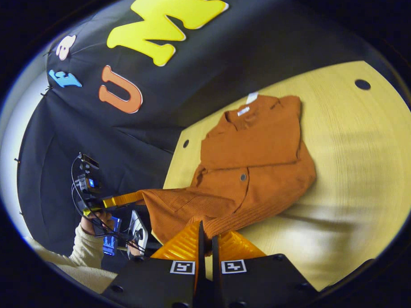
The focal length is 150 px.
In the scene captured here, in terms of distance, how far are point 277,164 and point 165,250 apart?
329 mm

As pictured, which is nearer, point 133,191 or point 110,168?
point 110,168

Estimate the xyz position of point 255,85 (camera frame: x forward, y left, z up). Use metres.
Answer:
(0.474, -0.189, 0.301)

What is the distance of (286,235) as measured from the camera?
8.84 inches

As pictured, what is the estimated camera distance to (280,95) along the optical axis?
0.416m

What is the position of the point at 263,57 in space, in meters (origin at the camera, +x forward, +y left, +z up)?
(0.326, -0.175, 0.342)

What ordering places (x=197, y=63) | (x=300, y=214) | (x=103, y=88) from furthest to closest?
(x=103, y=88)
(x=197, y=63)
(x=300, y=214)

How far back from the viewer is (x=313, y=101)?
29.9cm

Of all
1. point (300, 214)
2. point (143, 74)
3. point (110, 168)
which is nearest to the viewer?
point (300, 214)

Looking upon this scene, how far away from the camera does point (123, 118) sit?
76.8 centimetres

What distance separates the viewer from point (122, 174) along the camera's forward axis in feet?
3.567

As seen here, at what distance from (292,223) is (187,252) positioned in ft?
0.859

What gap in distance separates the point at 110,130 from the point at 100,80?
0.475 meters

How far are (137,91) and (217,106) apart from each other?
390mm

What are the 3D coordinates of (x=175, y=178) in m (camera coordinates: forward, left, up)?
(0.773, 0.170, -0.150)

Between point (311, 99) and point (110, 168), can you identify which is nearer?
point (311, 99)

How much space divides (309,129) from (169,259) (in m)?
0.392

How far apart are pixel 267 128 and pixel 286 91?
0.187m

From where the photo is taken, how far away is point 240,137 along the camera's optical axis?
18.54 inches

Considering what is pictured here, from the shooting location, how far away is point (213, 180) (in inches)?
19.47

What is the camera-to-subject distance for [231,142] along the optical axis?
489 mm

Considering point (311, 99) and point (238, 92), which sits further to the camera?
point (238, 92)

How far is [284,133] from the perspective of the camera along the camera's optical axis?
33.4 cm
